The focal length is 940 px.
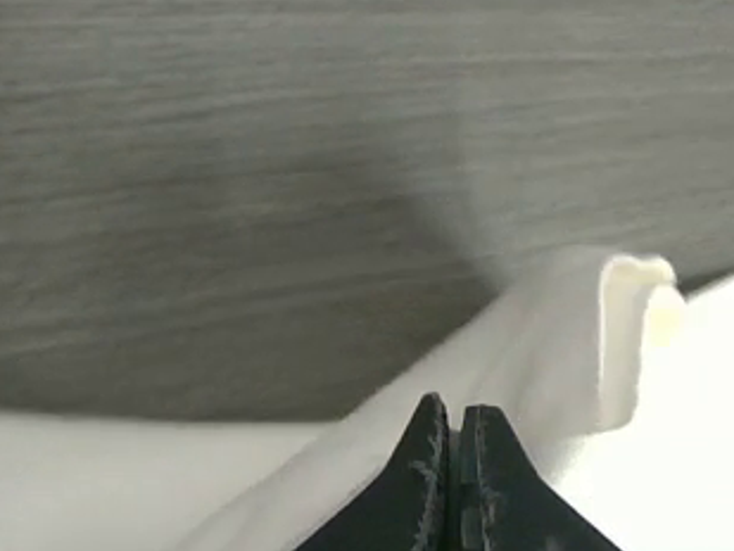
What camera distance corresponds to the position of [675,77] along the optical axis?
29.9cm

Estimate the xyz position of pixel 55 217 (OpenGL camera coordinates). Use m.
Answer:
(-0.072, 0.013, -0.227)

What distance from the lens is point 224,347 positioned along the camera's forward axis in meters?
0.249

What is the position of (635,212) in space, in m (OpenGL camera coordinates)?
(0.089, 0.021, -0.301)

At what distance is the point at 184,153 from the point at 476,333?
0.097 metres

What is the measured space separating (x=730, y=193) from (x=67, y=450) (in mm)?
228

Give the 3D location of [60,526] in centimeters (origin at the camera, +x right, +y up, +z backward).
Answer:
(-7.2, -6.0, -23.1)

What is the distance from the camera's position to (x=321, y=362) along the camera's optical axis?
0.261 meters

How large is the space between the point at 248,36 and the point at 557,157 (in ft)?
0.332

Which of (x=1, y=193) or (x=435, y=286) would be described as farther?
(x=435, y=286)

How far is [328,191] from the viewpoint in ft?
0.834

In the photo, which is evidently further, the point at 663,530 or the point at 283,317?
the point at 663,530

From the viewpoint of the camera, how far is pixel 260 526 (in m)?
0.247

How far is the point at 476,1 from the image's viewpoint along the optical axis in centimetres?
26.4

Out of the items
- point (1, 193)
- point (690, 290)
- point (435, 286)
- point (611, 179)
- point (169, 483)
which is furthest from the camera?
point (690, 290)

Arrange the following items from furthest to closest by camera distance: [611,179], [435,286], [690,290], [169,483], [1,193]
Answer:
[690,290] > [611,179] > [435,286] > [169,483] > [1,193]

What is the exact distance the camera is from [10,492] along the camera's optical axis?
0.744ft

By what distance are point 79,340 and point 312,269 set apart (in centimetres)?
6.1

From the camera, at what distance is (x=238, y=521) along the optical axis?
24.8 centimetres

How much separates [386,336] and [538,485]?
17.0 centimetres

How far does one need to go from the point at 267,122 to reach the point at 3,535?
0.117 meters

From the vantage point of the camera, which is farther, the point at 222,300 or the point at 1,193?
the point at 222,300

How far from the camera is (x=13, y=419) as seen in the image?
229 millimetres
